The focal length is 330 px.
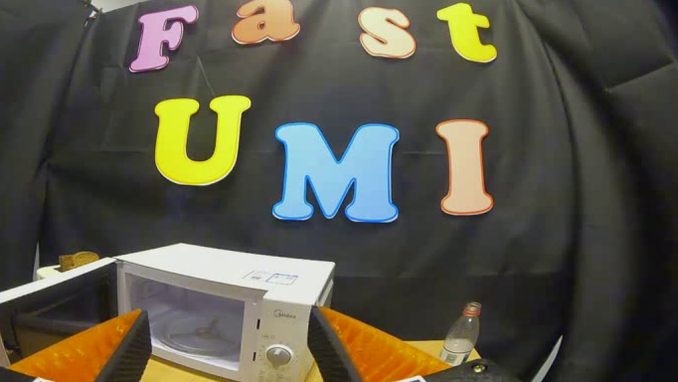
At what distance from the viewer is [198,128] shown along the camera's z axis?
0.912 metres

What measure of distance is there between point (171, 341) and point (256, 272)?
10.19 inches

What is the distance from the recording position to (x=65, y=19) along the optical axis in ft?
3.046

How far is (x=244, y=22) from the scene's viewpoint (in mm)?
953

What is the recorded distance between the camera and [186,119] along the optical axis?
0.905m

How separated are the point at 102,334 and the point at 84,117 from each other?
4.145ft

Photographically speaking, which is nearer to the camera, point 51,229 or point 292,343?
point 292,343

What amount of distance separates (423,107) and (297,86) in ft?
1.256

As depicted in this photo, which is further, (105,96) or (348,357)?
(105,96)

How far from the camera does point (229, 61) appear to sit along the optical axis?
0.935 metres

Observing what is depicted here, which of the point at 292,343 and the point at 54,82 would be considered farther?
the point at 54,82

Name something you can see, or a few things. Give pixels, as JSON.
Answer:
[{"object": "glass turntable", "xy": [198, 335]}]

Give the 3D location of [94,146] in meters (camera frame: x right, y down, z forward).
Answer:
(-0.871, -0.186, 0.899)

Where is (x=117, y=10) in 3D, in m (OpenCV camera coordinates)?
(-0.945, -0.992, 1.002)

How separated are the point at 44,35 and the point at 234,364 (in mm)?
1668

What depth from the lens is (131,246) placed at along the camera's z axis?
864 millimetres

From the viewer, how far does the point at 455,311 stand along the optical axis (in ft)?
2.704

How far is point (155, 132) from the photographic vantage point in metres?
0.902
